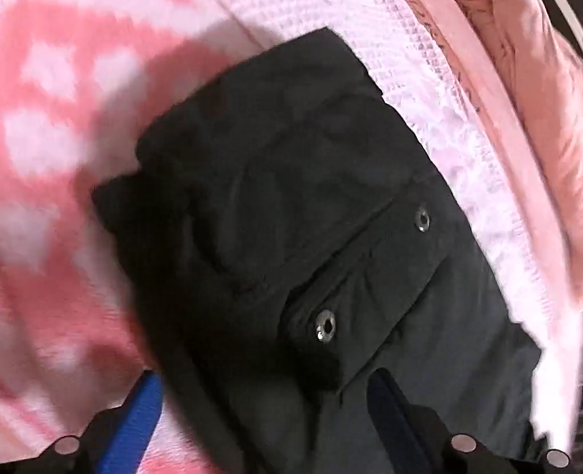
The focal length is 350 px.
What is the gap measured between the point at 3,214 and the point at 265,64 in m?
0.13

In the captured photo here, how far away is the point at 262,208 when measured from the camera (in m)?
0.13

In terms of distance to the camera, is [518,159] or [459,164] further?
[518,159]

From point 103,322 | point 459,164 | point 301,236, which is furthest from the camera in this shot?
point 459,164

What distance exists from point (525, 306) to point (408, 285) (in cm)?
42.7

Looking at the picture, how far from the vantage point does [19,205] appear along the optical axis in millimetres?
103

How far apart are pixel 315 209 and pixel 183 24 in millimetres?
139

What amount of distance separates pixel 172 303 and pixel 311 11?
28.4 cm

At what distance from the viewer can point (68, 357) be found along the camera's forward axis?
10.1cm

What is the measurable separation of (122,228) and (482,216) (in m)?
0.41

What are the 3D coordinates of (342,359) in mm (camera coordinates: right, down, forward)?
(20, 47, 131)

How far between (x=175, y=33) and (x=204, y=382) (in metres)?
0.18

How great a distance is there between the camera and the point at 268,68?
0.16 meters

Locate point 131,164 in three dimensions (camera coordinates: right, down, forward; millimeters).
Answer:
(-67, -32, 138)

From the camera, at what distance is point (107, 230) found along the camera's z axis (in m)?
0.12

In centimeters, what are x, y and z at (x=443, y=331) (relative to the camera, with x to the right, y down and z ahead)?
(8.9, 5.2, 18.6)

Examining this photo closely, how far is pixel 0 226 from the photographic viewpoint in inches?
3.83

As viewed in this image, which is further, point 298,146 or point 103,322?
point 298,146

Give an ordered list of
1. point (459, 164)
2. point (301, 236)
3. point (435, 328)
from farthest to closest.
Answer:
point (459, 164) > point (435, 328) > point (301, 236)

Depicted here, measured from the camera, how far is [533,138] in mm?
844

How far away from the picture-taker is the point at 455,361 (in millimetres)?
192

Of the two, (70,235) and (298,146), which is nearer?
(70,235)

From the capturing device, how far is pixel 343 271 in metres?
0.14
